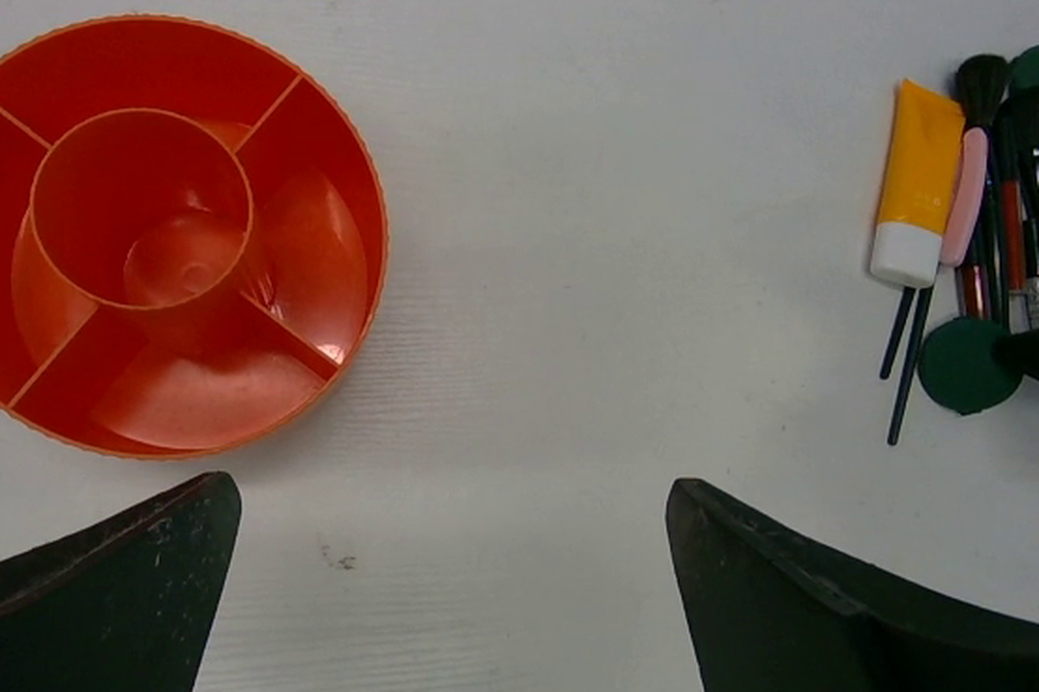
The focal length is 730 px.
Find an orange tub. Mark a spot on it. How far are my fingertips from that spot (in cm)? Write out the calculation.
Where the fingertips would meet: pixel (451, 489), depth: about 14.9 cm
Orange tub: pixel (146, 225), depth: about 28.3 cm
Forward = object depth - fingertip depth = 28.3 - 14.9 = 13.4 cm
Right of the fingertips: about -12.4 cm
Down from the fingertips: about -8.7 cm
Total distance = sqrt(forward^2 + right^2 + down^2) = sqrt(13.4^2 + (-12.4)^2 + (-8.7)^2) = 20.2 cm
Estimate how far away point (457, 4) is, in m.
0.36
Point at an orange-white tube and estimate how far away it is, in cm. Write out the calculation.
Pixel: (929, 122)
Edge pixels: (885, 180), (952, 190)
Apparent size = sqrt((952 - 885)^2 + (190 - 180)^2) = 68 px
Real size: about 3.7 cm
Depth = focal length * real size / apparent size = 730 * 3.7 / 68 = 39.7 cm
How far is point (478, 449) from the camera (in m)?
0.35
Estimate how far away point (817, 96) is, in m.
0.40
